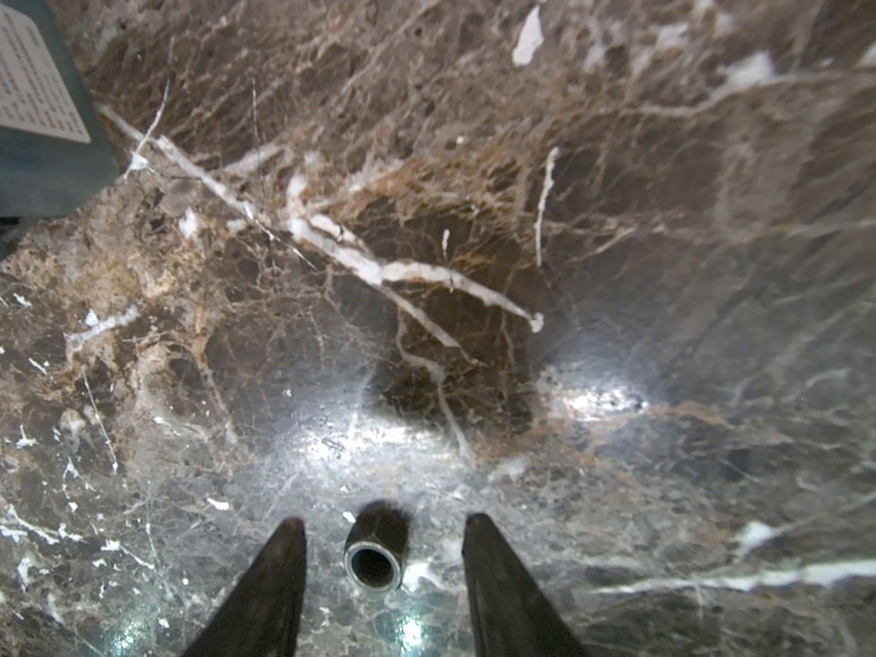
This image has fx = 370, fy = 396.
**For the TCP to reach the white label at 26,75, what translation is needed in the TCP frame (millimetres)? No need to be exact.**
98 mm to the left, 100 mm up, 54 mm forward.

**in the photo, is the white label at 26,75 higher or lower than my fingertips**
Higher.

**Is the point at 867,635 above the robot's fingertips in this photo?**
No.

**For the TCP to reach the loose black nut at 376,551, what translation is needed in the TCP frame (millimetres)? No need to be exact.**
3 mm to the left, 30 mm down, 16 mm forward.

